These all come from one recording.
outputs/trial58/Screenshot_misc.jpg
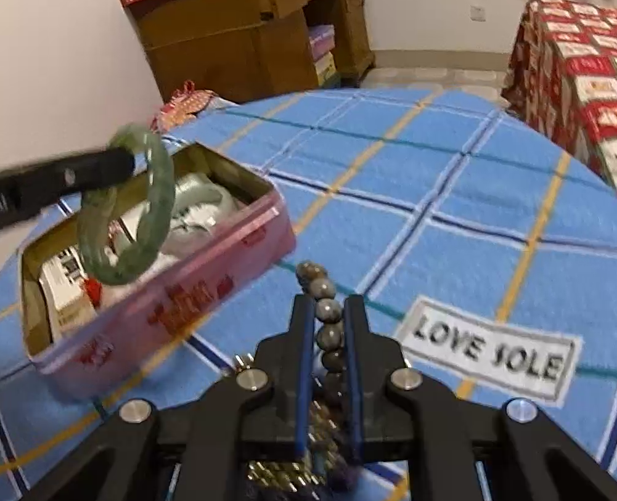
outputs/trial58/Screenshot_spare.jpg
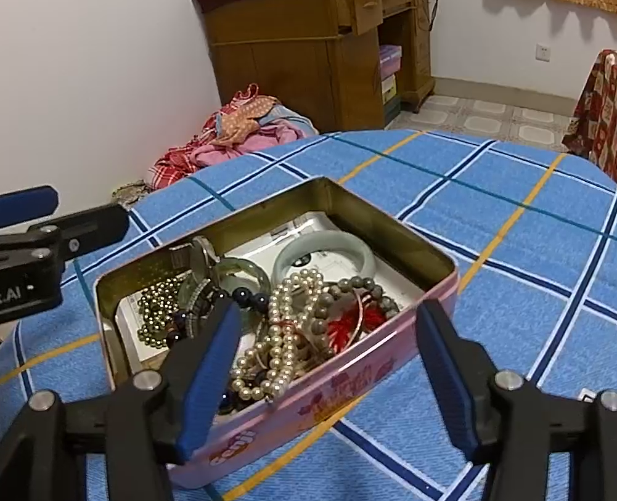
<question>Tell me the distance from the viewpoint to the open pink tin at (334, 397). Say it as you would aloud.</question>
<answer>nineteen centimetres</answer>
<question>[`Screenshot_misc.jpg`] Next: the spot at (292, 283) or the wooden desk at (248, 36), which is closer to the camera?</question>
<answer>the spot at (292, 283)</answer>
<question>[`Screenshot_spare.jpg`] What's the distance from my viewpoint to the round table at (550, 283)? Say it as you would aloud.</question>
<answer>twenty-three centimetres</answer>
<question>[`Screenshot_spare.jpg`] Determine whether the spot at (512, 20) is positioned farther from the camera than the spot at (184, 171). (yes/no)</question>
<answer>yes</answer>
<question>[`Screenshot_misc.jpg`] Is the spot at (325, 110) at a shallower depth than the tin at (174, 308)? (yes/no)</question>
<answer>no</answer>
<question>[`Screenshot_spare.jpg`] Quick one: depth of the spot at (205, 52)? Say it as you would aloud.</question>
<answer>one hundred thirty centimetres</answer>
